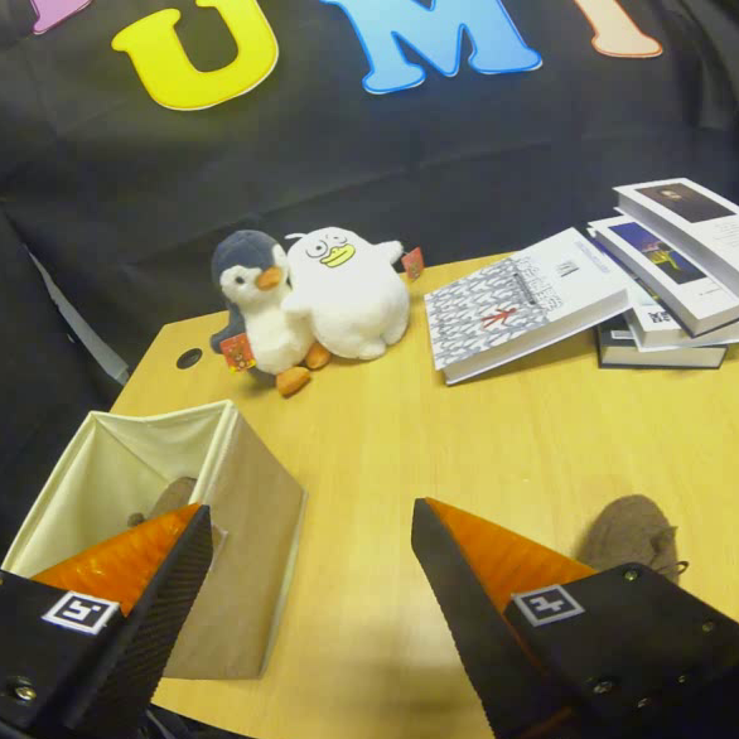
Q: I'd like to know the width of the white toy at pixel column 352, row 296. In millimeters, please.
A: 152mm.
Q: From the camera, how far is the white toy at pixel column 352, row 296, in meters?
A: 0.505m.
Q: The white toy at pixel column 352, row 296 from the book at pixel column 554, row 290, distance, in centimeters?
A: 24.5cm.
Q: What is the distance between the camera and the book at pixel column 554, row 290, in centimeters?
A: 41.0cm.
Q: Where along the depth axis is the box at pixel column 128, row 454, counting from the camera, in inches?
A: 16.0in.
